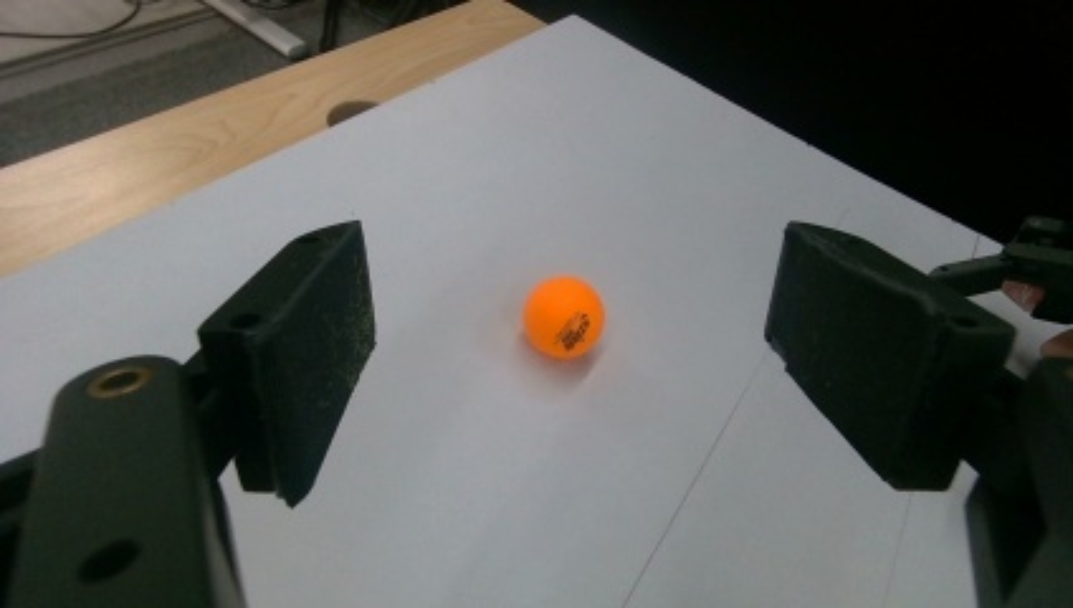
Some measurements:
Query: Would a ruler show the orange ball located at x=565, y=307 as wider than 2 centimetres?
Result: Yes
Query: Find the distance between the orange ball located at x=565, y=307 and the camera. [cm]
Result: 25.5
